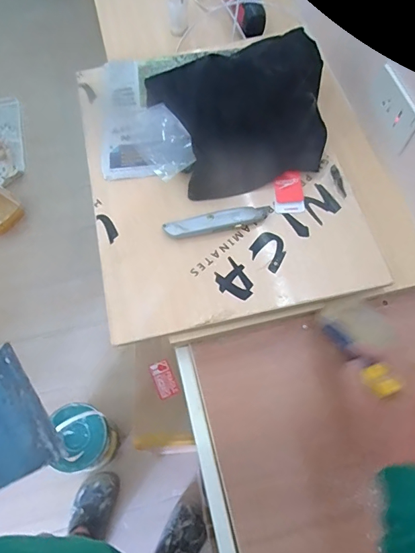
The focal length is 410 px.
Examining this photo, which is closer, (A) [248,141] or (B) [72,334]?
(A) [248,141]

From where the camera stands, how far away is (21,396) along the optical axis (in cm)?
45.7

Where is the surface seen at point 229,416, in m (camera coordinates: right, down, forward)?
(0.029, 0.187, 0.546)

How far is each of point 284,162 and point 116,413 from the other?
958mm

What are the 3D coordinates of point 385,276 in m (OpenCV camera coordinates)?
(0.249, 0.000, 0.572)

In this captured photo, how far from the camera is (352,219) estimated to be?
2.020 ft

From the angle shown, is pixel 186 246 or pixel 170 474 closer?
pixel 186 246

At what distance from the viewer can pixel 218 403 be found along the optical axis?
55.3 cm

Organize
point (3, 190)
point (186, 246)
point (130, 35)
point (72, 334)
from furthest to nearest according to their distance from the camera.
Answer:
point (3, 190)
point (72, 334)
point (130, 35)
point (186, 246)

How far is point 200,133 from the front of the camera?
630 millimetres

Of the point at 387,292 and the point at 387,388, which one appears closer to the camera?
the point at 387,388

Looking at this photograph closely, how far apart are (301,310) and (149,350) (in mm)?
526

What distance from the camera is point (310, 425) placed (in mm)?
534

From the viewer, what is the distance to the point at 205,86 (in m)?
0.635

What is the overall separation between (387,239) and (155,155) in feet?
1.284

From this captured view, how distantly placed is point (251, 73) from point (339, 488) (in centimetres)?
59.4

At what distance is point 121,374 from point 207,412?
0.821m

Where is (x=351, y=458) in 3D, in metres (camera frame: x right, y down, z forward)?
(0.179, 0.227, 0.508)

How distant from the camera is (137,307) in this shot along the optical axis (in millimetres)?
564

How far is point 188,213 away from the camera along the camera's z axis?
2.073ft

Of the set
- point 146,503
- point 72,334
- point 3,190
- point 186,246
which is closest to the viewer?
point 186,246

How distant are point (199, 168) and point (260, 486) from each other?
45.3 centimetres

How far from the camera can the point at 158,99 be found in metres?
0.669
